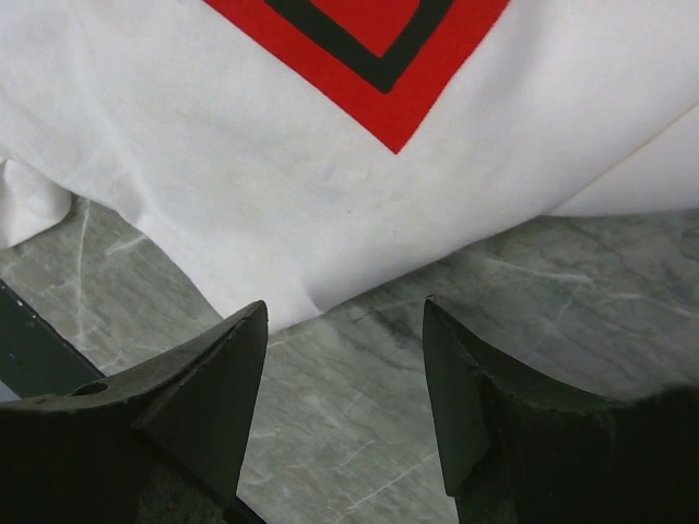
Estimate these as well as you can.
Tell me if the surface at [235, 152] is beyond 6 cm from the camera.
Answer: Yes.
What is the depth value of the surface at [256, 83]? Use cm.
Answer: Roughly 11.6 cm.
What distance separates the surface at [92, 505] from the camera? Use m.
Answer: Roughly 0.058 m.
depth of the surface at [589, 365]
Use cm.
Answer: Roughly 14.5 cm.
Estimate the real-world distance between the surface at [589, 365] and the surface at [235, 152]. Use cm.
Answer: Roughly 13.6 cm.
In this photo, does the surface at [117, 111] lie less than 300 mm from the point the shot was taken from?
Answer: Yes.
